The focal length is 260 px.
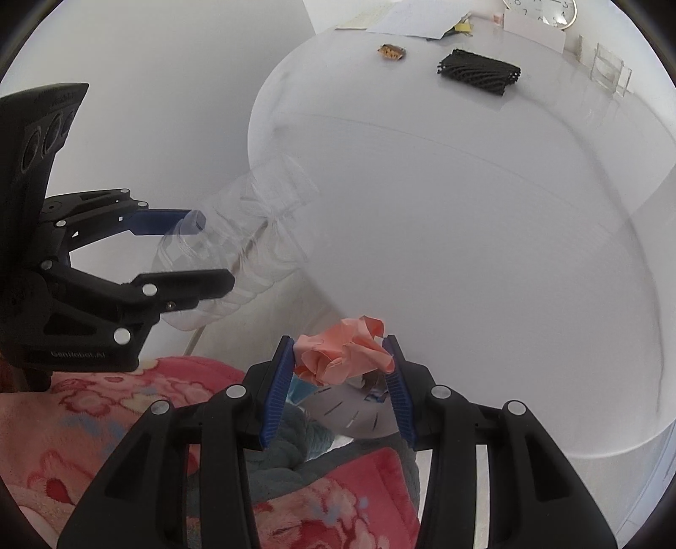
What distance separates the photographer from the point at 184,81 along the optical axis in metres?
0.55

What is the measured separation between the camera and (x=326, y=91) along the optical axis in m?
0.35

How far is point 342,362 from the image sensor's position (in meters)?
0.11

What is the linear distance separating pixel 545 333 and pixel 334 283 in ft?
0.66

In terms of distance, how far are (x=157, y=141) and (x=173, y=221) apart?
0.76 meters

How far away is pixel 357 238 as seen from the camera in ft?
0.80

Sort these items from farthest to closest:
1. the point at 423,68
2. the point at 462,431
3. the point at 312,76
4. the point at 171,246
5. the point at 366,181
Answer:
the point at 312,76 > the point at 423,68 > the point at 366,181 > the point at 171,246 > the point at 462,431

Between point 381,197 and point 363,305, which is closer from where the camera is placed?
point 363,305

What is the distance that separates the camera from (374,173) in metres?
0.26

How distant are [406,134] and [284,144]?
0.16 meters

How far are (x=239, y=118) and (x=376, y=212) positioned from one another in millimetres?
887

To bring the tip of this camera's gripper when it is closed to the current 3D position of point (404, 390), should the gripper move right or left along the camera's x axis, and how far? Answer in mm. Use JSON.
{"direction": "right", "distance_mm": 23}

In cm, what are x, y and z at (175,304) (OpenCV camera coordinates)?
(-7.5, 1.2, 10.4)

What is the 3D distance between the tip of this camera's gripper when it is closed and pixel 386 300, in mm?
99

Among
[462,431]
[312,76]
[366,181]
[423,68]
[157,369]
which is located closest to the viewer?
[462,431]

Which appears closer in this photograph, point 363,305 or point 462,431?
point 462,431

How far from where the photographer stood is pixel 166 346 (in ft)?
3.25

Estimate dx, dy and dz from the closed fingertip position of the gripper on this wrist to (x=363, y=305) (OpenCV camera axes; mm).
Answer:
(22, -14, 92)

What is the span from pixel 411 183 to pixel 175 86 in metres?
0.83

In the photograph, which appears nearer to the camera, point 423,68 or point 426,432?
point 426,432

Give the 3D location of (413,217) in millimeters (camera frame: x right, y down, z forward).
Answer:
(73, -58, 236)

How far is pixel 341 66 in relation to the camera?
37.4 cm

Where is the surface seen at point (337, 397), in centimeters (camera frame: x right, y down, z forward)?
(0.1, 25.5, 51.8)

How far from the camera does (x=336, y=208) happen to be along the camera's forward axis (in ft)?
0.85

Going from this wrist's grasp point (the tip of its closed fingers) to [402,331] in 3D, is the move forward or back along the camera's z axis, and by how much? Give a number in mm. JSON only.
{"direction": "forward", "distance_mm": 77}

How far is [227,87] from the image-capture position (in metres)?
0.69

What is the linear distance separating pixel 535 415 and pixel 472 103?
0.39m
